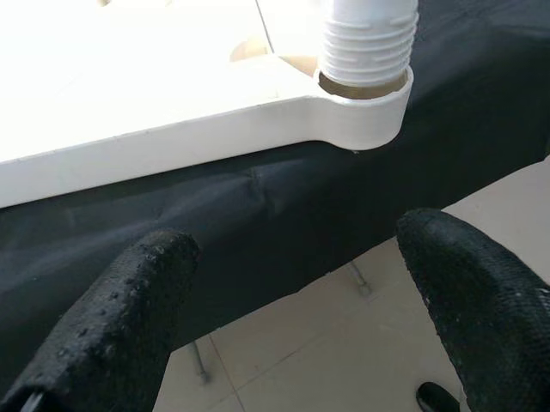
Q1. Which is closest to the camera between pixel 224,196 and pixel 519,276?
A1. Pixel 519,276.

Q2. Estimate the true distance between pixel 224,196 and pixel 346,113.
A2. 8.7 cm.

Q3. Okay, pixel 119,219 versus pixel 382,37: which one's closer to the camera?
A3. Pixel 382,37.

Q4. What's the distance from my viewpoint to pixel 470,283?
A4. 7.1 cm.

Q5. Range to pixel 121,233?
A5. 20.9 cm.

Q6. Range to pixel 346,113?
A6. 19.4 cm.

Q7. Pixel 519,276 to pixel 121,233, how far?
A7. 20.0 cm.

